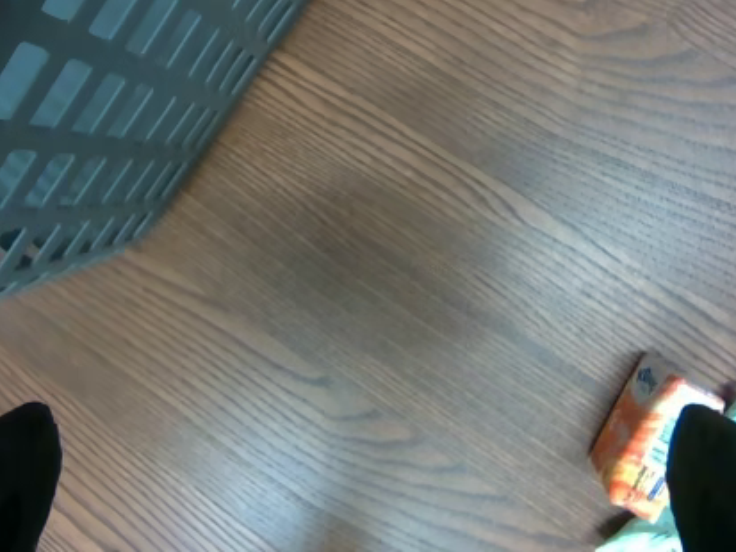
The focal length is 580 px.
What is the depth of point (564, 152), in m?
0.344
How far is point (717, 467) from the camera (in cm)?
8.4
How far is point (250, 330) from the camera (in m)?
0.382
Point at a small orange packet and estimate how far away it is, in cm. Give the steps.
Position in the image: (631, 446)
Edge pixels: (613, 503), (683, 379)
Apparent size = sqrt((683 - 613)^2 + (503 - 379)^2) = 142 px
Physical size ≈ 7.4 cm
Depth = focal length * physical size / apparent size = 580 * 7.4 / 142 = 30.2 cm
